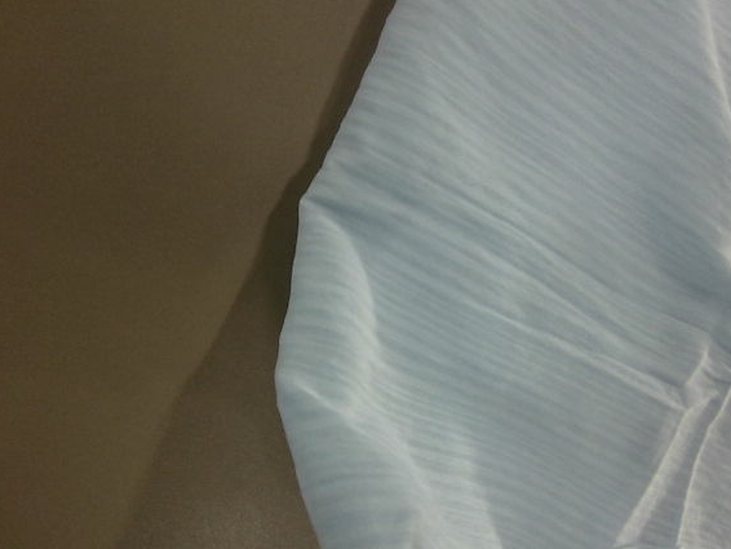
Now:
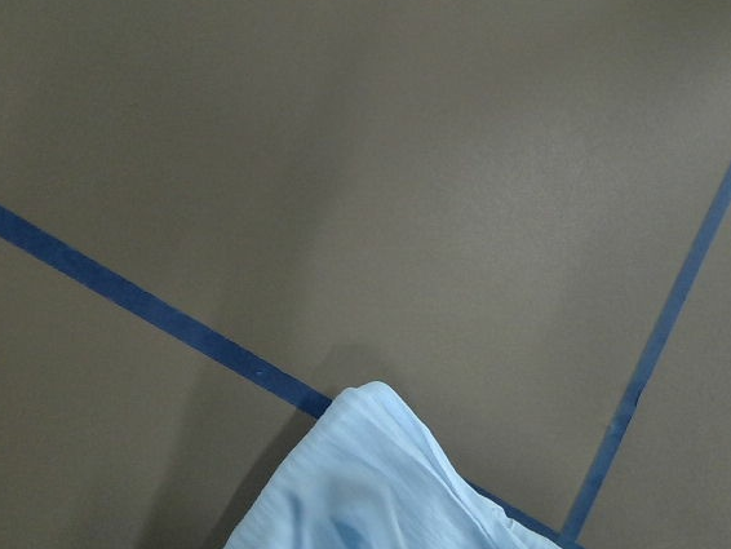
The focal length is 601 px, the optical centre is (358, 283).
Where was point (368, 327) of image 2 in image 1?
out of view
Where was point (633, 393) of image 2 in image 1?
out of view
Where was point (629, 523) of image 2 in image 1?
out of view
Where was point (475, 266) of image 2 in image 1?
out of view
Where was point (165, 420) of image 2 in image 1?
out of view
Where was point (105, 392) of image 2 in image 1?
out of view
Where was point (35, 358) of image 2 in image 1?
out of view
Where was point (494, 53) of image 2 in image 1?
out of view
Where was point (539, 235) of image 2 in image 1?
out of view
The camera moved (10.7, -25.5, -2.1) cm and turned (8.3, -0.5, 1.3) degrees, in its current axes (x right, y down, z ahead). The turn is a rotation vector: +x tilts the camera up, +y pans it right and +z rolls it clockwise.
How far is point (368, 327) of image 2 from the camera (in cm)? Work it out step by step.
Match in image 1: out of view, so can't triangulate
Depth: about 25.9 cm
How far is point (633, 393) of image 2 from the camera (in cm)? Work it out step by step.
Match in image 1: out of view, so can't triangulate
Depth: about 29.6 cm
